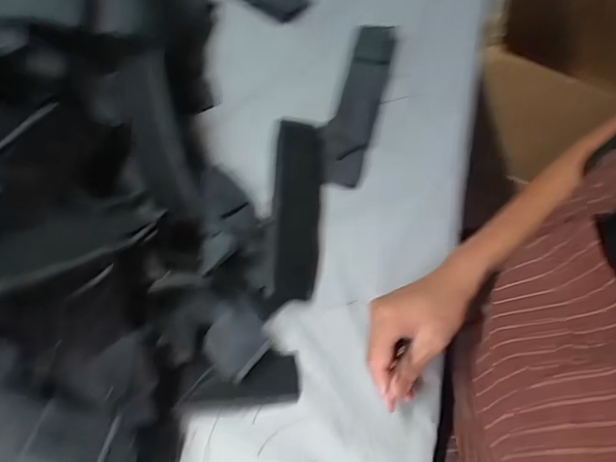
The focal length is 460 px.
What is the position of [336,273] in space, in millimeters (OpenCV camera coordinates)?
(28, 41, 446)

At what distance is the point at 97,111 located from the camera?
16.80 inches

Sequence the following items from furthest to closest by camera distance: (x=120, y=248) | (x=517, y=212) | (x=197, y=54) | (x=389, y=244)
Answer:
(x=197, y=54)
(x=389, y=244)
(x=517, y=212)
(x=120, y=248)

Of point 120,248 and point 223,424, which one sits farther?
point 223,424

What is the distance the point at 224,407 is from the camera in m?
0.416

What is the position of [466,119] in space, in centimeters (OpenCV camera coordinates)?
(17.7, -12.4, 51.1)

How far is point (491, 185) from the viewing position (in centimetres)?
69.5

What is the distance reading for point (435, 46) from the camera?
537 mm

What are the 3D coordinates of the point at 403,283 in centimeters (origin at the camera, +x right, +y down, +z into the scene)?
(9.3, 5.1, 44.7)

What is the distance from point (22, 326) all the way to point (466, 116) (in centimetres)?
46.5

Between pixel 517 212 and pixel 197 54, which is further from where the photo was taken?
pixel 197 54

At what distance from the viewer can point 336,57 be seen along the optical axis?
51.7cm

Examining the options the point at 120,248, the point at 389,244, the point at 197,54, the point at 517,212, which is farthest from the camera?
the point at 197,54

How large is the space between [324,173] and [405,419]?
0.806 ft

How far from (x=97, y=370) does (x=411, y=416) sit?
269 millimetres

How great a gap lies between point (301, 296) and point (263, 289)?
0.122ft

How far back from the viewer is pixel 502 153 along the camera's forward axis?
0.685 meters

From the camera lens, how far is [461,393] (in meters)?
0.440

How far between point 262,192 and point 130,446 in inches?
10.01

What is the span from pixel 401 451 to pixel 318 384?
9.2cm

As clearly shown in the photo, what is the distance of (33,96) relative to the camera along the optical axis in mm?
389

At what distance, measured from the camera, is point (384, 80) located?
0.499 m

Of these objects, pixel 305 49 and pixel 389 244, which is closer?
pixel 389 244
